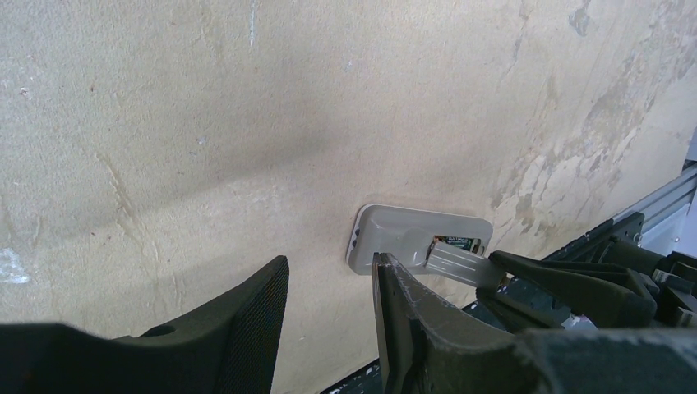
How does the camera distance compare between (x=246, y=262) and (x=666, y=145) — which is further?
(x=666, y=145)

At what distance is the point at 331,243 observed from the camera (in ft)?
0.774

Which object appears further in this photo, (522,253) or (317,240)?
(522,253)

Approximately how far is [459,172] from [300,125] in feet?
0.464

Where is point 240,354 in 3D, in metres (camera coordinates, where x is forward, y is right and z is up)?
(0.084, -0.027, -0.037)

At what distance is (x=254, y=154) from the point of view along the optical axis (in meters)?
0.190

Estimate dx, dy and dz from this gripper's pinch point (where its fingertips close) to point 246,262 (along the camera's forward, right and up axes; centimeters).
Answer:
(5.9, -5.6, -1.2)

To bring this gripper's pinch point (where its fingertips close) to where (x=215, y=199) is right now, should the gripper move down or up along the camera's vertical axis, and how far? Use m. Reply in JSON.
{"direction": "up", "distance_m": 0.025}

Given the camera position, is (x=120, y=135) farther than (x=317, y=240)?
No

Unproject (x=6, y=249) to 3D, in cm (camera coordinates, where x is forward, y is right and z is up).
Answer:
(14.7, -14.7, -2.1)

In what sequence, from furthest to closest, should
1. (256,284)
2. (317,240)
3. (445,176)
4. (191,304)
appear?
(445,176), (317,240), (191,304), (256,284)

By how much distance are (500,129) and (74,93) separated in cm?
27.7

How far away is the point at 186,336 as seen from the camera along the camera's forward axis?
6.8 cm

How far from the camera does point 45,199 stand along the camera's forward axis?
0.149m

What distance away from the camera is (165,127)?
6.44 inches

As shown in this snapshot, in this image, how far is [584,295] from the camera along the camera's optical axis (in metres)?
0.171

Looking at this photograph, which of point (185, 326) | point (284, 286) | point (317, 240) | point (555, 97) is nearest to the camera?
point (185, 326)

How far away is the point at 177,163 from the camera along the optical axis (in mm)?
171

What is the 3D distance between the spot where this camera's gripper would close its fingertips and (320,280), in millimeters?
99

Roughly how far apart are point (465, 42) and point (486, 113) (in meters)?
0.060

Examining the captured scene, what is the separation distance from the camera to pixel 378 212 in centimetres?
23.3

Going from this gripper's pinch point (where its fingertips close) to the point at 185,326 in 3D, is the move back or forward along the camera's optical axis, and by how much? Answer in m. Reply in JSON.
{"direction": "back", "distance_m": 0.071}

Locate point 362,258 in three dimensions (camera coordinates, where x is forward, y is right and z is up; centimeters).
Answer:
(23.5, 0.6, -3.9)

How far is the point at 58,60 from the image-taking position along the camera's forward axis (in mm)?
137

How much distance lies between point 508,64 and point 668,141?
38.8cm

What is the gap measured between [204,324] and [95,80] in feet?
0.415
